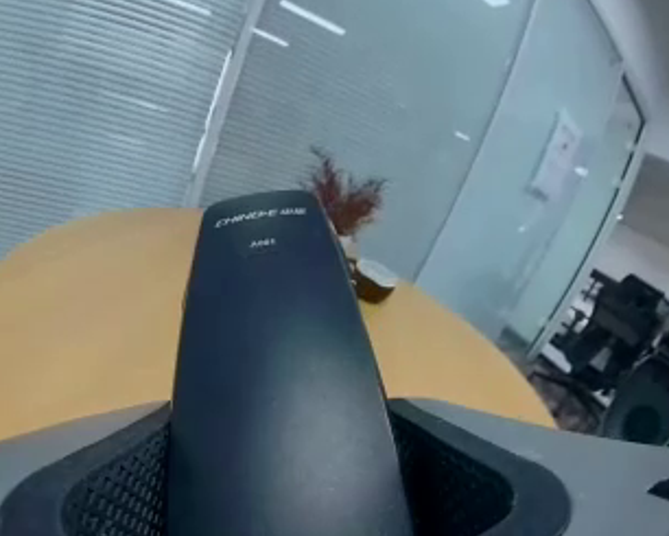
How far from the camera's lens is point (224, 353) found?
0.306ft

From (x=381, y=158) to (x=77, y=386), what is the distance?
1111 millimetres

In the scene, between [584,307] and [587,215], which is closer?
[587,215]

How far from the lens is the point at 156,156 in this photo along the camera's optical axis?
0.81 m

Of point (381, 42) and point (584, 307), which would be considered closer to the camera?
point (381, 42)

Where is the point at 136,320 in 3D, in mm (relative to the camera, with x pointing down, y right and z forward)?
(70, -243, 364)

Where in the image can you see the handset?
[280, 403]

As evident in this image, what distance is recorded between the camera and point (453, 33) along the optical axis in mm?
1020

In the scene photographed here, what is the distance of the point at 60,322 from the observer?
29.4cm

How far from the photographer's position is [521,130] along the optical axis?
55.36 inches

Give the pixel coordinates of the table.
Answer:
[55, 329]

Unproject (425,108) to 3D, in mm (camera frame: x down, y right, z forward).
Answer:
(-573, 345, 1123)

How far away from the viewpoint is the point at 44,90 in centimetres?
57.7

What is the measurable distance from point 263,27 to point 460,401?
0.99 metres

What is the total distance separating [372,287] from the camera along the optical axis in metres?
0.70

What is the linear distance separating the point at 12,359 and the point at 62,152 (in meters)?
0.75

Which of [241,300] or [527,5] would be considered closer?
[241,300]

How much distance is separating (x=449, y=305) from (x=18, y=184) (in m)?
1.94

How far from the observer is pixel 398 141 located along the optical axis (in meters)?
1.14
